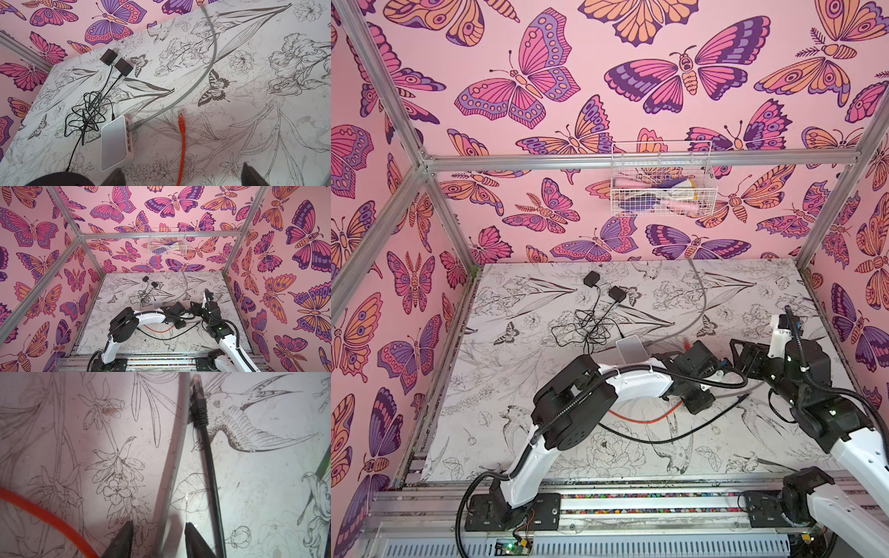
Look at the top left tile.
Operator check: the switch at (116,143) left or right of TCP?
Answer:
Left.
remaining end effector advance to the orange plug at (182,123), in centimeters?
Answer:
About 19.9 centimeters.
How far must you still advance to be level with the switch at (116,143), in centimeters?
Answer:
About 20.1 centimeters.
